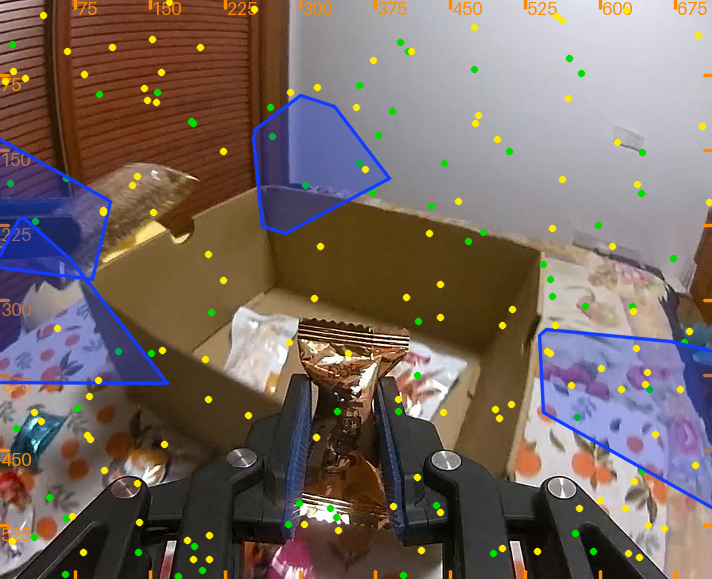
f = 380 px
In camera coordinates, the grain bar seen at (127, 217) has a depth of 157 millimetres.
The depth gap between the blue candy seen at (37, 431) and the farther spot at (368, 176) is 1977 millimetres.
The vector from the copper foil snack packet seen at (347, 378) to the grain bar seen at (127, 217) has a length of 129 millimetres.
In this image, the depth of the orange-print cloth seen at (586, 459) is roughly 258 millimetres.
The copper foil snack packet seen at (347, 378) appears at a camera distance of 116 millimetres.
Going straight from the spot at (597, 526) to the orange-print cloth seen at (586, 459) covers 272 millimetres.
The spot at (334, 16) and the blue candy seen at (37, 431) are 2276 millimetres apart.
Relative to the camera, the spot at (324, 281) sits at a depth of 425 millimetres.
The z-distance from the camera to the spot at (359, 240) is 382 millimetres.
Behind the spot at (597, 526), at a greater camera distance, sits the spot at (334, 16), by 1715 millimetres.
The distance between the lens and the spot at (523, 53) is 1482 millimetres.
